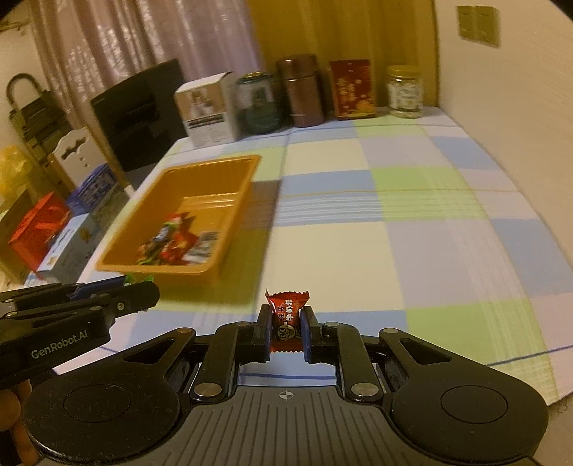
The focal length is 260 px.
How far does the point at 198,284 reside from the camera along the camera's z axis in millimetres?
344

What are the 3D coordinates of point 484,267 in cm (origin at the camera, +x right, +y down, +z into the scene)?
(25.5, 2.6, 27.4)

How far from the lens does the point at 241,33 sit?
1135 mm

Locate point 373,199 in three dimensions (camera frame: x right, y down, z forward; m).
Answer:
(0.139, -0.077, 0.408)

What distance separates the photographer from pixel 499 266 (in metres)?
0.269

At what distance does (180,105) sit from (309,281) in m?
0.594

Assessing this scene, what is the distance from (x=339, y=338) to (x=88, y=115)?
7.701ft

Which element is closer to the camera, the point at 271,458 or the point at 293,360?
the point at 271,458

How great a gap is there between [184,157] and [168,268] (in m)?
0.504

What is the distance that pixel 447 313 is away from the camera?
0.821 feet

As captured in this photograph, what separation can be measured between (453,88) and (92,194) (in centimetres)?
123.3

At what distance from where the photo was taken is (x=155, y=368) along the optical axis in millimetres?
61

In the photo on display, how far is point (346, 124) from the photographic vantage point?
24.93 inches

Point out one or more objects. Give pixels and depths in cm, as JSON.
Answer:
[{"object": "red-wrapped candy", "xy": [287, 315], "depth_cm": 13.5}]

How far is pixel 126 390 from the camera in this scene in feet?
0.162

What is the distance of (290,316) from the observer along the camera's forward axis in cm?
13.5

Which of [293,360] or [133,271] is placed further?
[133,271]
